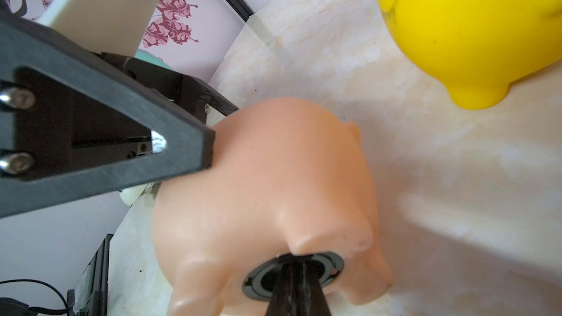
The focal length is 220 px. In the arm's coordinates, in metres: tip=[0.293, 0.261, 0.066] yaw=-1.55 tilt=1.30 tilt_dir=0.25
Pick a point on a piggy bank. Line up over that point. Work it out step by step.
Piggy bank: pixel (482, 22)
Where the gripper would land: (298, 275)
Offset right in the picture ≈ 0.103 m
Offset up in the picture ≈ 0.067 m
Picture right, in the arm's axes = (cos(yaw), sin(yaw)) = (cos(-1.55), sin(-1.55)) = (0.021, -1.000)
Picture up, in the arm's axes = (-sin(yaw), cos(yaw)) = (1.000, 0.021)
Move = offset right × picture right + offset up × picture up = 0.103 × (0.021, -1.000) + 0.067 × (1.000, 0.021) = (0.069, -0.102) m
Target = tip + move = (0.293, 0.261) + (0.069, -0.102) = (0.362, 0.159) m
Length of the move = √(0.069² + (-0.102)²) = 0.123 m
Lined up already (within 0.02 m)? 0.123 ≥ 0.02, so no
